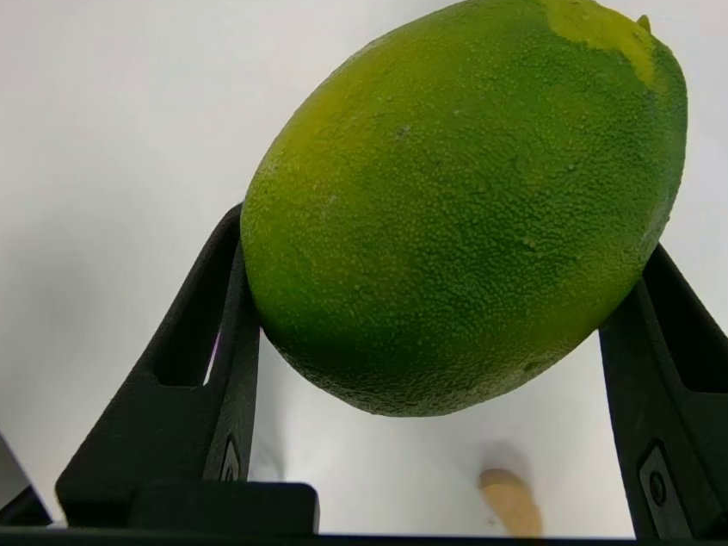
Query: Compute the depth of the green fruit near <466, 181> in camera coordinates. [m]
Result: About 0.075 m.
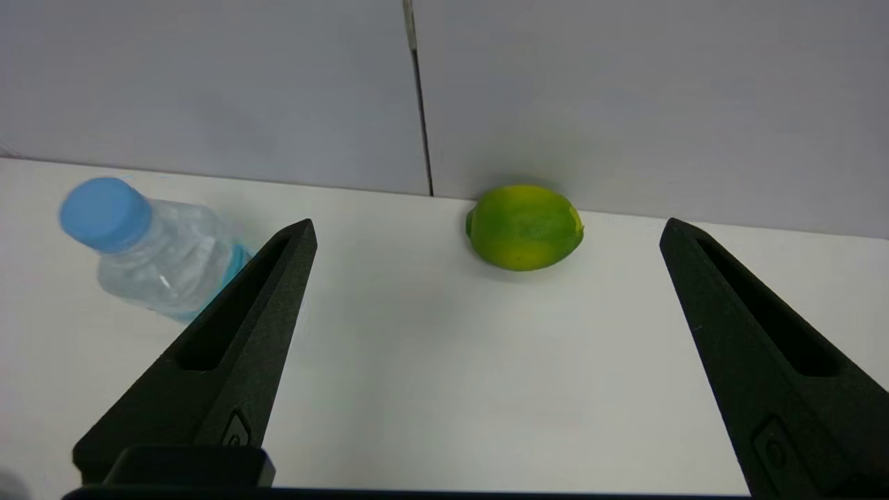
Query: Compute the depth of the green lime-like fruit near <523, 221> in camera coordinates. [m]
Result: About 0.317 m.
